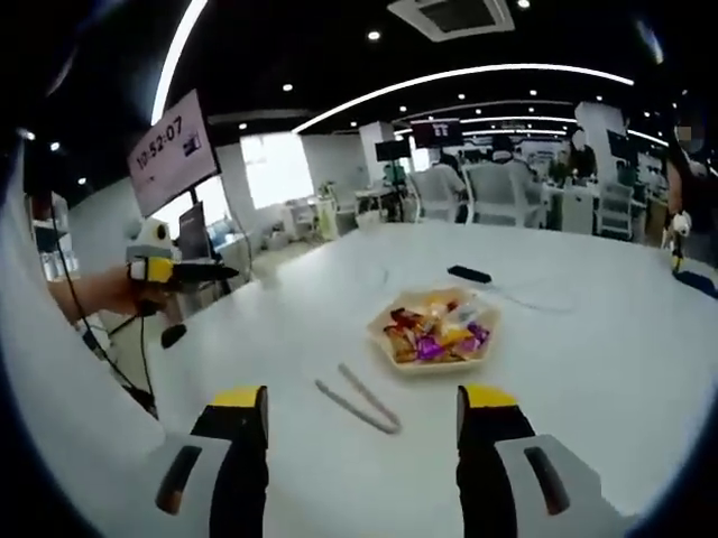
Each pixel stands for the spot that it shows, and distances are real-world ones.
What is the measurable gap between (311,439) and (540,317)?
1.349 feet

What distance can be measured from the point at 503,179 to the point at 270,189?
4.596 meters

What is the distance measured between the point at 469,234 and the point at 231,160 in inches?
193.90

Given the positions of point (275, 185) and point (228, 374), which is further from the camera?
point (275, 185)

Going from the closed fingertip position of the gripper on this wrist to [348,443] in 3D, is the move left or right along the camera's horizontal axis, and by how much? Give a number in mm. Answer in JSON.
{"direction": "left", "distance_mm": 28}

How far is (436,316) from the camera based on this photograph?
1.258 feet

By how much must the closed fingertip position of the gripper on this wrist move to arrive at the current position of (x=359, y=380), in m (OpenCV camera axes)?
(-0.016, 0.092, 0.191)

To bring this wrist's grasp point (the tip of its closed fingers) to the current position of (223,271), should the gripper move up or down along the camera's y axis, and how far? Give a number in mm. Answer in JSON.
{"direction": "up", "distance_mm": 64}

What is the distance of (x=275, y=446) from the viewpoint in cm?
22.7

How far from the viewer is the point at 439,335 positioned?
33.1 cm

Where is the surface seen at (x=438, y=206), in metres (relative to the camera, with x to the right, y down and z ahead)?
(0.694, -0.657, 2.058)

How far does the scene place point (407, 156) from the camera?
3.587 meters

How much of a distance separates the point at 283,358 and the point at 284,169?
533.7cm

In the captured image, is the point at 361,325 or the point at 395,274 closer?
the point at 361,325

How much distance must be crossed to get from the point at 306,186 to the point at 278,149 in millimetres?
1143

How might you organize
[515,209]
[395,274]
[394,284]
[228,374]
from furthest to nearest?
[515,209] → [395,274] → [394,284] → [228,374]

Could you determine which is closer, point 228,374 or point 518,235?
point 228,374

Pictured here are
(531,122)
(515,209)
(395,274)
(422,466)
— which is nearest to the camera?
(422,466)

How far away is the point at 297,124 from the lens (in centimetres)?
450.9

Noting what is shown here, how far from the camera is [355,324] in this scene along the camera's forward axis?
45.3cm

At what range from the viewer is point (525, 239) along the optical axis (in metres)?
0.681

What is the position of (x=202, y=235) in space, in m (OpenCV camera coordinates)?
(-0.620, -0.162, 0.757)

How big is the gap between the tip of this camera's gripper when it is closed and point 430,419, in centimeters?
16.9

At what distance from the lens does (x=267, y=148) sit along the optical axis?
4395 mm

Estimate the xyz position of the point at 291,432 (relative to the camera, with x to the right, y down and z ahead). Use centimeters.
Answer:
(-9.2, 19.8, 24.8)

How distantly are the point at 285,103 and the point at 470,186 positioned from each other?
3782 millimetres

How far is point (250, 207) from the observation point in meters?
4.389
